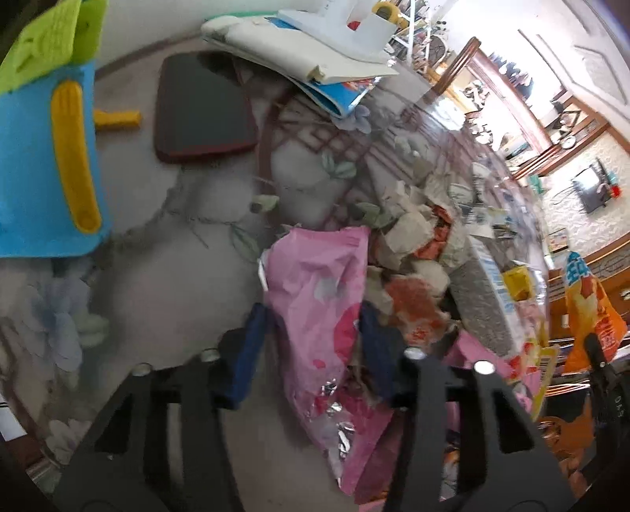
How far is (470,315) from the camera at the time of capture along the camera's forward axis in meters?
0.164

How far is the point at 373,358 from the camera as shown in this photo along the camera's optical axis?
87 millimetres

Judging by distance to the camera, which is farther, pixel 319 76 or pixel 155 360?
pixel 319 76

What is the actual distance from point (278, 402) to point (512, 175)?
0.785 metres

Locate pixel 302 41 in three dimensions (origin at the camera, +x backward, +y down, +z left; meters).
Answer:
(-0.246, -0.286, 0.015)

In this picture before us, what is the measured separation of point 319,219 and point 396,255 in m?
0.063

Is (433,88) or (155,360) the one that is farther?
(433,88)

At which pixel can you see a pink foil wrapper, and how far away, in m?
[315,292], 0.112 m

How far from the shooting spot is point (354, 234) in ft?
0.416

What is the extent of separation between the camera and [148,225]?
12.6 cm

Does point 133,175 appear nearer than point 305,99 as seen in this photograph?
Yes

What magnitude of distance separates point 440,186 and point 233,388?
172 mm

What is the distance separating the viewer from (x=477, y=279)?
0.162m

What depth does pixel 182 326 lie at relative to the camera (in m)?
0.116

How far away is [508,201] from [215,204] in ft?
1.798

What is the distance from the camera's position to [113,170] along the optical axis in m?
0.125

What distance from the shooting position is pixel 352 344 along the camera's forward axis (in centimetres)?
10.8

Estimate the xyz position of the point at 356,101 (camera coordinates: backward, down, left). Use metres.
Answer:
(-0.245, -0.171, -0.050)
